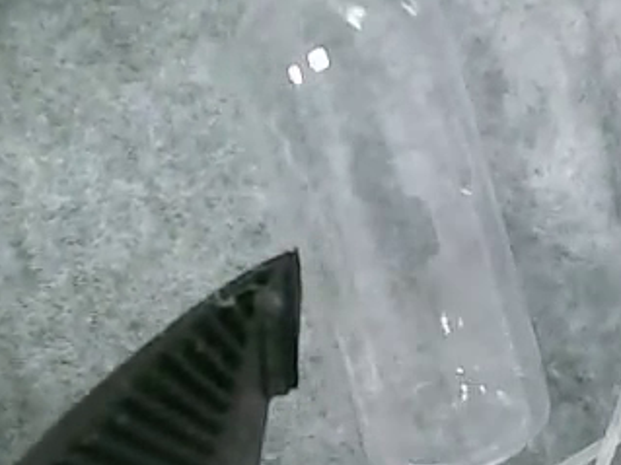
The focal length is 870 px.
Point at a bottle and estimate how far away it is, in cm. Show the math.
Location: (343, 39)
Endpoints: (297, 203), (481, 152)
Apparent size = √((481 − 297)² + (203 − 152)²) = 191 px
True size ≈ 4.2 cm
Depth = focal length × true size ÷ apparent size = 870 × 4.2 ÷ 191 = 19.1 cm
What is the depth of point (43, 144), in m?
0.185
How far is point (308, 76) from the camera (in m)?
0.187
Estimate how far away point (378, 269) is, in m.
0.197
